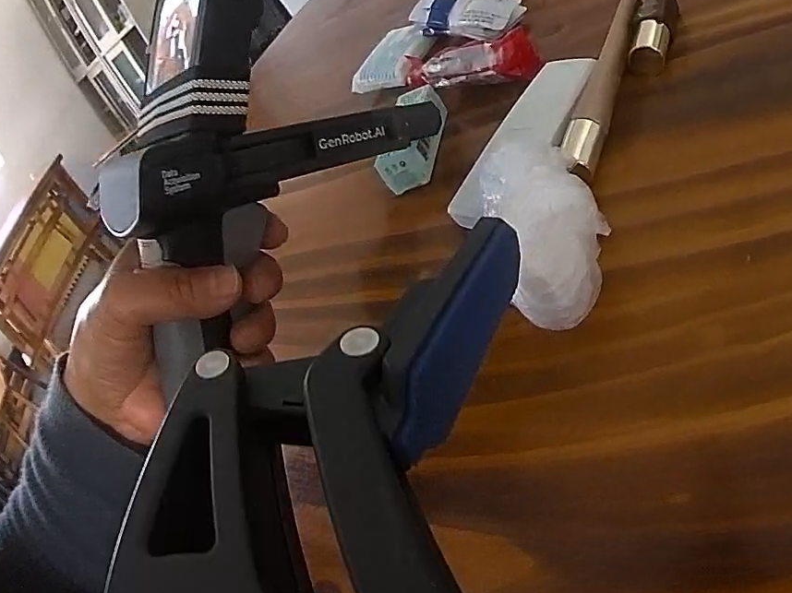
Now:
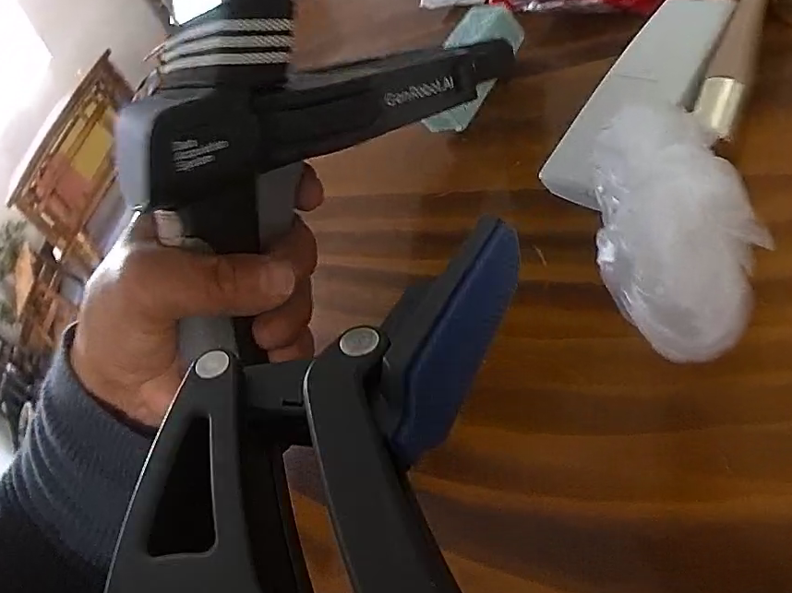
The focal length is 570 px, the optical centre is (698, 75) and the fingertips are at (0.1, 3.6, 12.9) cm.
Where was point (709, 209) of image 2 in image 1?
[561, 211]
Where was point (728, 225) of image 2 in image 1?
[577, 222]
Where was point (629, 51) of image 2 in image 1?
[514, 108]
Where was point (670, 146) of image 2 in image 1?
[534, 168]
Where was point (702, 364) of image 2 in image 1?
[575, 336]
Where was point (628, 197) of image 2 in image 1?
[502, 209]
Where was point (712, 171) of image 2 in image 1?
[564, 184]
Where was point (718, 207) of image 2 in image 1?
[568, 209]
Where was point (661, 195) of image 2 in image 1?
[525, 204]
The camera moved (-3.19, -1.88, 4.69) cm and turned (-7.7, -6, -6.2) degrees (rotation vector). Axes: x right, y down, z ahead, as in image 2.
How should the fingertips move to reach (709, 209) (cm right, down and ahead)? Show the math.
Same point in image 1: (561, 211)
Lens distortion: too large to triangulate
Estimated depth ≈ 13.9 cm
Right of the camera = (x − centre x) × depth ÷ focal length = (709 − 698) × 13.9 ÷ 570 = 0.3 cm
Down from the camera = (y − centre y) × depth ÷ focal length = (209 − 75) × 13.9 ÷ 570 = 3.3 cm
Offset = (right, down, depth) − fingertips = (0.3, 3.3, 13.9) − (0.1, 3.6, 12.9) = (0.2, -0.3, 1.0) cm
Would the fingertips close on that exact spot? maybe
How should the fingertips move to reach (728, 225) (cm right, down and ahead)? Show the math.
Same point in image 1: (577, 222)
Lens distortion: too large to triangulate
Estimated depth ≈ 13.9 cm
Right of the camera ≈ 0.8 cm
Down from the camera ≈ 3.8 cm
Offset = (right, down, depth) − fingertips = (0.8, 3.8, 13.9) − (0.1, 3.6, 12.9) = (0.7, 0.2, 1.0) cm
Would the fingertips close on that exact spot? maybe
